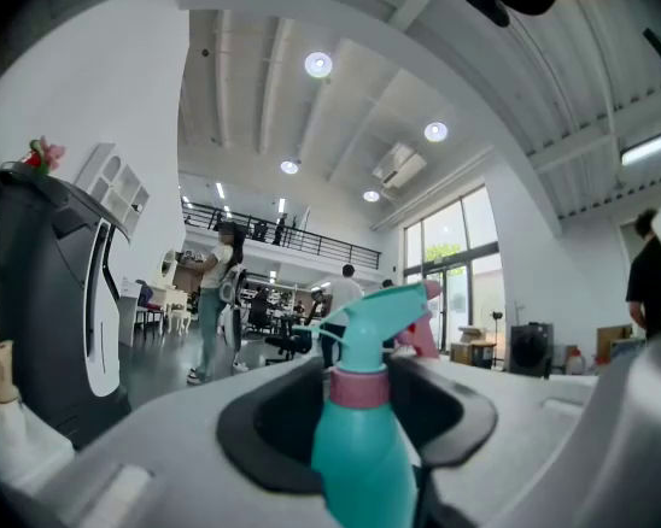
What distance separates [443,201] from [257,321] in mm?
5812

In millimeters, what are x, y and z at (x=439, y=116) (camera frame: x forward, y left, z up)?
(3294, -2621, 3711)

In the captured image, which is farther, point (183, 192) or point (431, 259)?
point (183, 192)

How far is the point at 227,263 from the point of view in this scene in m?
1.66

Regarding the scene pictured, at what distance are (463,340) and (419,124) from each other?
5289 millimetres

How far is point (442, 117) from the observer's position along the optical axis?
329.9 centimetres

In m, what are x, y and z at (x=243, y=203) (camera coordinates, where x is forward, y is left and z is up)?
(6.868, 3.557, 2.456)

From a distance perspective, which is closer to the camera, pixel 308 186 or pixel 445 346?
pixel 445 346

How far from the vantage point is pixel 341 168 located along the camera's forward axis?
576.4 cm

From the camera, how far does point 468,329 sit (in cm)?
293.7

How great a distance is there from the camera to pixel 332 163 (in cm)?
571.6

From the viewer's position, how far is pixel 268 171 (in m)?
5.86

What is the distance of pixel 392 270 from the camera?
236.01 inches

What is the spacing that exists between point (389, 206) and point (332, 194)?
7.294ft

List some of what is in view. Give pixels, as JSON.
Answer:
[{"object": "bottle", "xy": [364, 481]}]

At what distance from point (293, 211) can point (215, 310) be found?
19.565 ft

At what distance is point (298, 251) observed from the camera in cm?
550.2

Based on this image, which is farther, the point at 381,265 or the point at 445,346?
the point at 381,265
